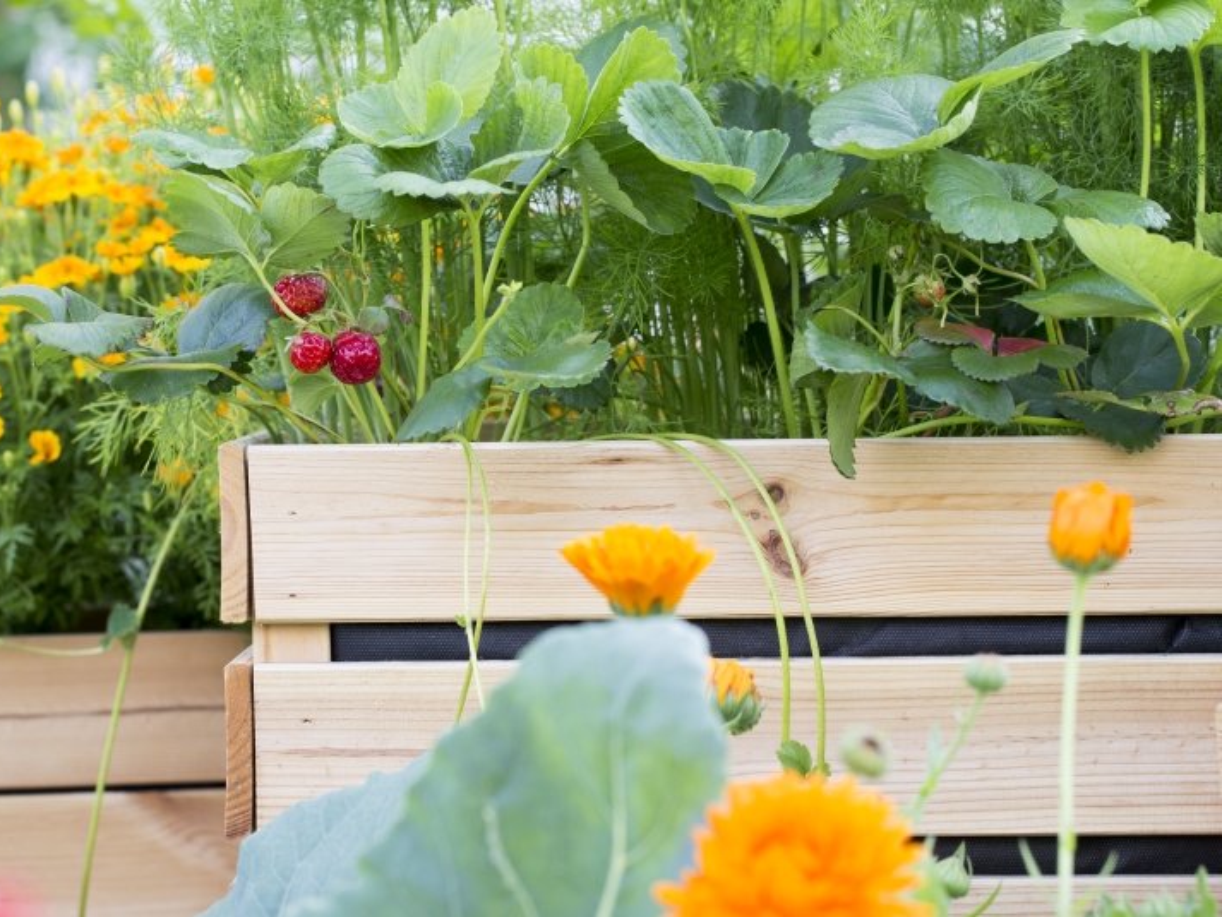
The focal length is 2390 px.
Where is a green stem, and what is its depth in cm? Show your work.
Position in the image: (772, 328)
Opposite edges: (742, 213), (797, 437)
Span in the image = √((797 − 742)² + (437 − 213)²) = 231 px
Physical span ≈ 11.9 cm
Distance = focal length × physical span / span in the image = 2390 × 11.9 / 231 = 123.1 cm
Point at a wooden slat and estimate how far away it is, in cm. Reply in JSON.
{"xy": [53, 677], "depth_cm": 147.6}
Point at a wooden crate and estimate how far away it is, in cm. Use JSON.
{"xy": [53, 755], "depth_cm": 147.1}
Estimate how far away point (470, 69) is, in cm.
112.8
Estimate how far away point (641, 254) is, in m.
1.25
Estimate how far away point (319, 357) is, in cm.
117.8
